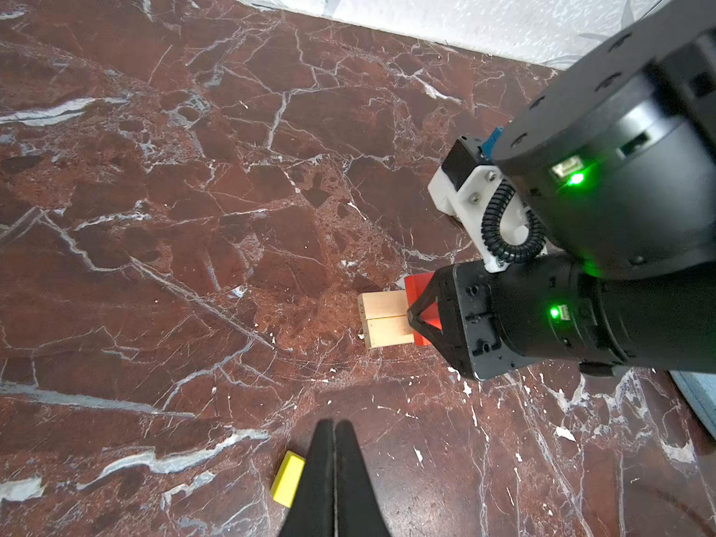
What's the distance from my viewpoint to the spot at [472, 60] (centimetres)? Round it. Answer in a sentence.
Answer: The camera sees the spot at [472, 60] at a depth of 53cm.
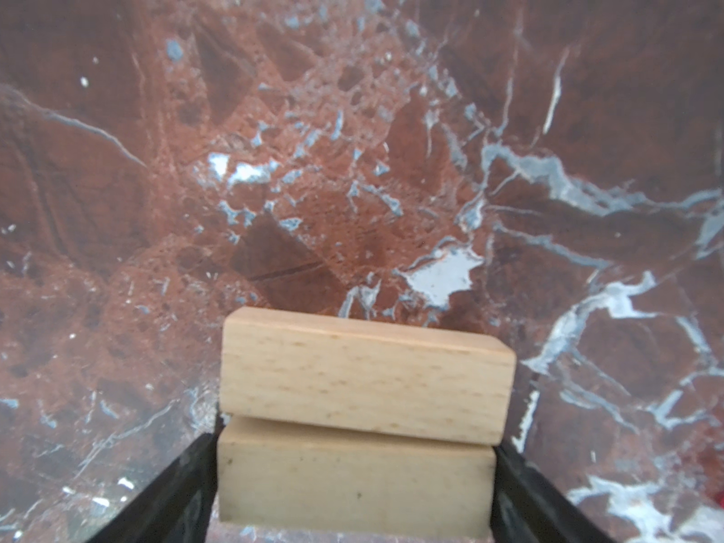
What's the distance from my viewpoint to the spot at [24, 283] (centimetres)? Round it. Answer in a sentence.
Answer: The camera sees the spot at [24, 283] at a depth of 9cm.
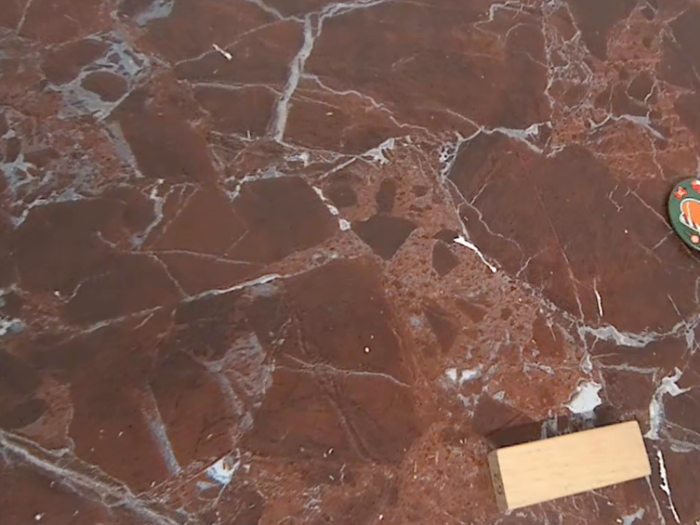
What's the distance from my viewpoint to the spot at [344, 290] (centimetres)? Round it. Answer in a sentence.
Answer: The camera sees the spot at [344, 290] at a depth of 31cm.
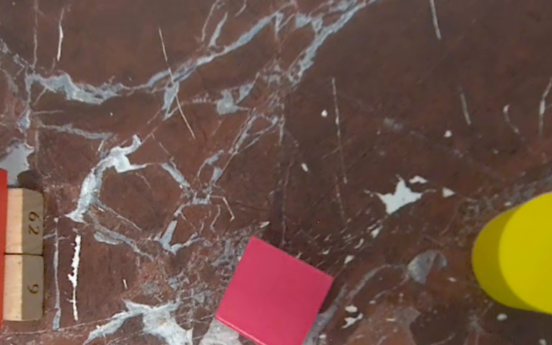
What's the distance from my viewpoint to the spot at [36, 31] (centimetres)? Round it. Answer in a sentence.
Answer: The camera sees the spot at [36, 31] at a depth of 21cm.
